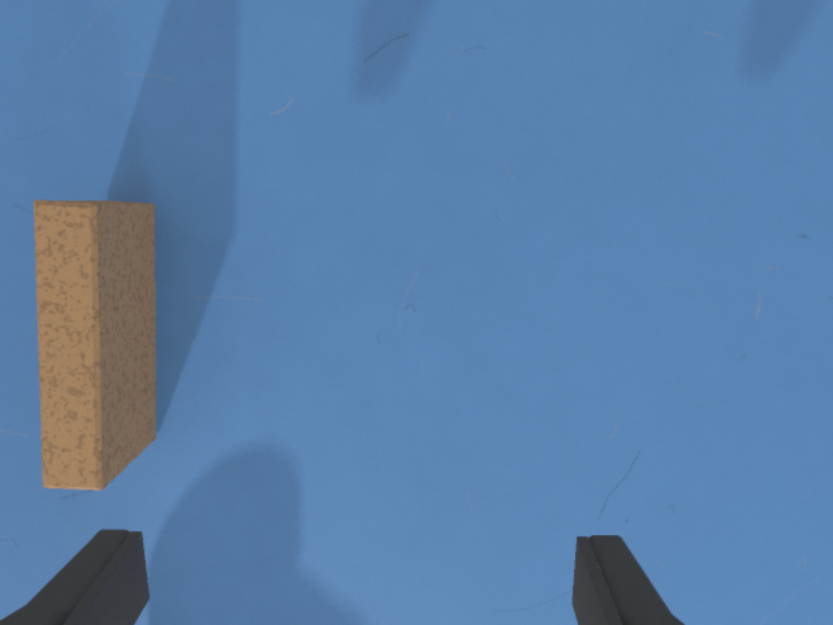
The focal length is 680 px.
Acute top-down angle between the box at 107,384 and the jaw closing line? 87 degrees
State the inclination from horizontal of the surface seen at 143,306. 90 degrees
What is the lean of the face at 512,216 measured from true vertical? 90 degrees
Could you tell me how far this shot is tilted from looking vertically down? 9 degrees
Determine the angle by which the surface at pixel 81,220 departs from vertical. 90 degrees
